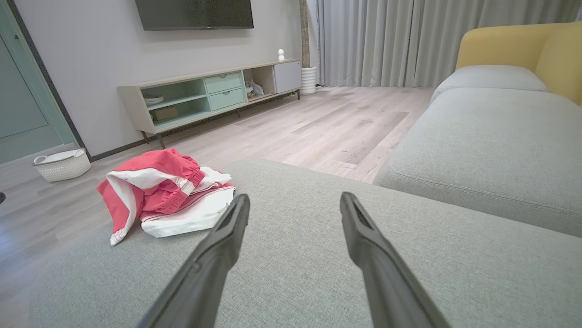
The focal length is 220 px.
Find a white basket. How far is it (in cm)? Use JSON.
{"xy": [62, 165], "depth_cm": 149.8}
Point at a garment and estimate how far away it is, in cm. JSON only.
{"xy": [159, 195], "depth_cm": 37.6}
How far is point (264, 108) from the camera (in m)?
2.87
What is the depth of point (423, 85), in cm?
308.8
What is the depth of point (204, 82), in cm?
198.4
